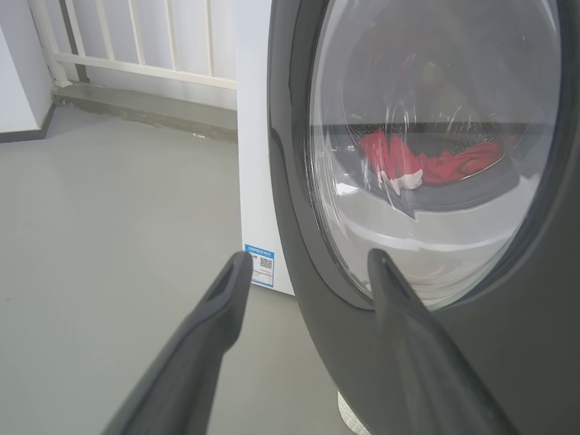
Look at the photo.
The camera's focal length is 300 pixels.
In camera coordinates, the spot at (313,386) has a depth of 538 mm.
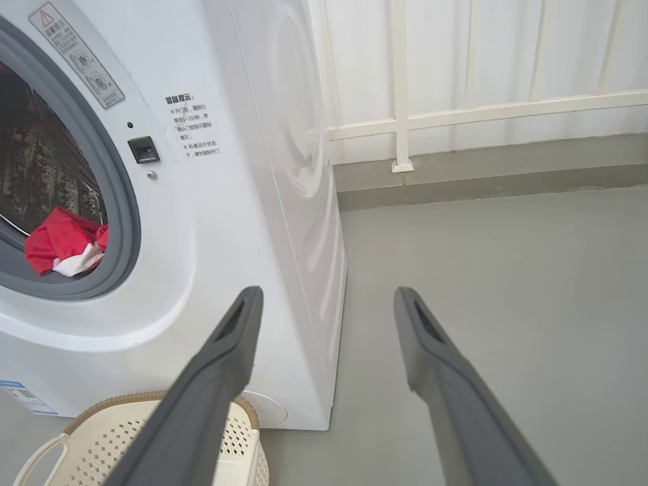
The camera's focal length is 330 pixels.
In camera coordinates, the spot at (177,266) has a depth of 369 mm.
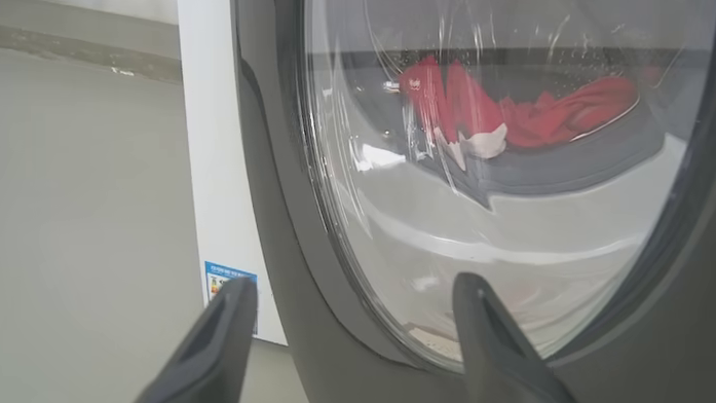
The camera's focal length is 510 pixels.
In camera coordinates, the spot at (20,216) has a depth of 839 mm.
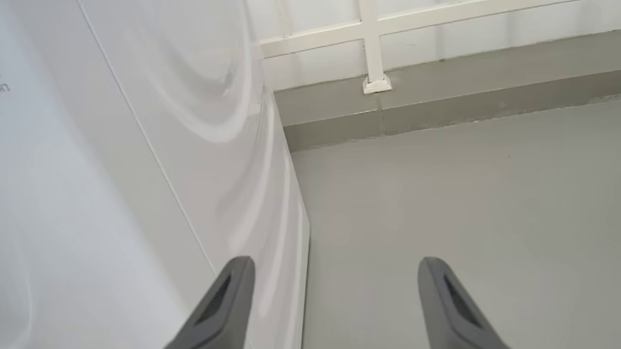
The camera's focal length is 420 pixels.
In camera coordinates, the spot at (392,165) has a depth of 906 mm.
